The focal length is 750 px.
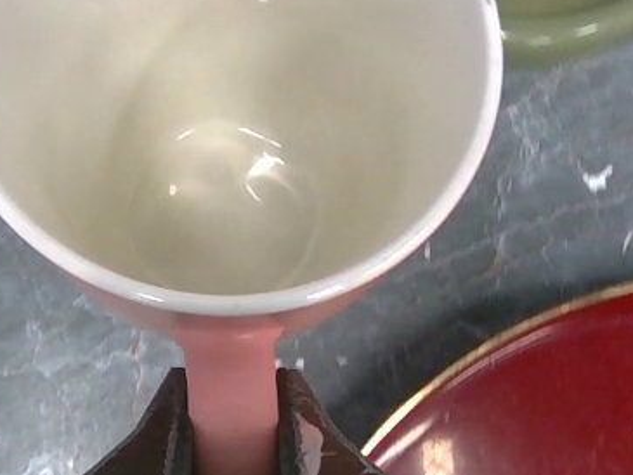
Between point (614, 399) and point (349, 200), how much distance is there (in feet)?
0.486

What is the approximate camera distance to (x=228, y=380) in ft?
0.366

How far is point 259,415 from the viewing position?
0.112m

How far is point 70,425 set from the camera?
0.745 ft

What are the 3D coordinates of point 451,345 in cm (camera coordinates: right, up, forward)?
(4.3, -3.6, 24.8)

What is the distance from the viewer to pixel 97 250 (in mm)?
129

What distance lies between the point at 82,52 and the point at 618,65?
0.203m

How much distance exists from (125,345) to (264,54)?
0.121 m

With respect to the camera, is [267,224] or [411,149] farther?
[267,224]

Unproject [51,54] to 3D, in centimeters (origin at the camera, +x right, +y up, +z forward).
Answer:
(-4.4, 3.0, 12.4)

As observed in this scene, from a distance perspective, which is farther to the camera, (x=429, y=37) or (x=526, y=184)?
(x=526, y=184)

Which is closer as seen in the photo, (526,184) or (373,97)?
(373,97)

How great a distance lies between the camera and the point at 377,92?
0.452ft

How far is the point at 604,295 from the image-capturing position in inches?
8.98

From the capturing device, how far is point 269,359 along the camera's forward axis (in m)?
0.114

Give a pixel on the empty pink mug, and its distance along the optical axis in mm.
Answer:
[219,101], 157 mm

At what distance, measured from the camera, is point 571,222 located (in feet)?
0.853

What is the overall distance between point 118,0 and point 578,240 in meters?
0.181
